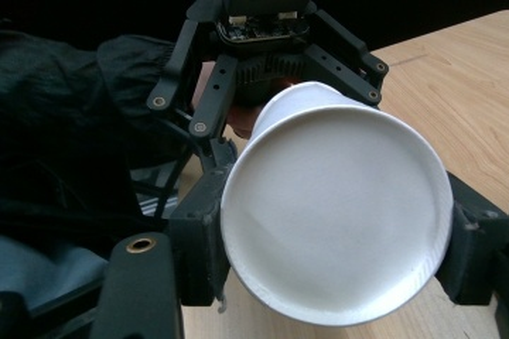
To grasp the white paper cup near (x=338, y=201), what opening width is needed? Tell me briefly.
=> Somewhere near 56 mm.
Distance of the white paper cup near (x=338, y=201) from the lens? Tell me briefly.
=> It's about 76 mm away.
